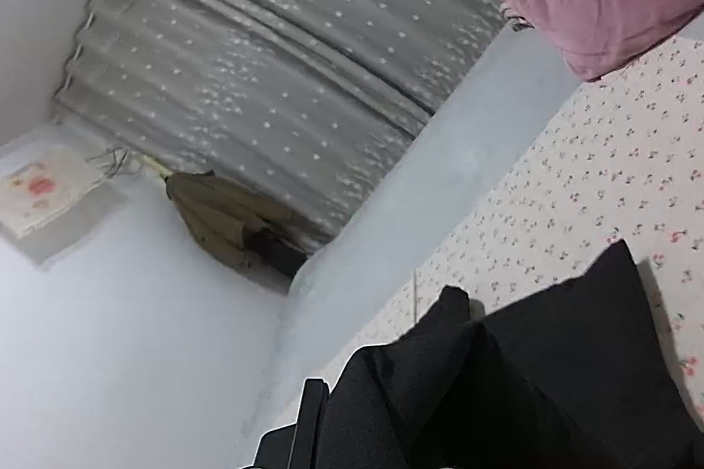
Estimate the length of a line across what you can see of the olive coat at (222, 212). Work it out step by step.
Real size ~ 44.9 cm
Edge pixels: (200, 246), (241, 185)
Size in the image = sqrt((241 - 200)**2 + (246 - 185)**2) = 73 px
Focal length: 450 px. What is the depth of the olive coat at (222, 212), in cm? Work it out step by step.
Distance from the camera = focal length * real size / size in the image = 450 * 44.9 / 73 = 276.8 cm
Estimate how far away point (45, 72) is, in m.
2.25
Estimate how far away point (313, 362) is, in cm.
108.5
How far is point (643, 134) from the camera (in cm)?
40.7
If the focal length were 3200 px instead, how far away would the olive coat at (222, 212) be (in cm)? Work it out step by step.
Distance from the camera = focal length * real size / size in the image = 3200 * 44.9 / 73 = 1968.2 cm
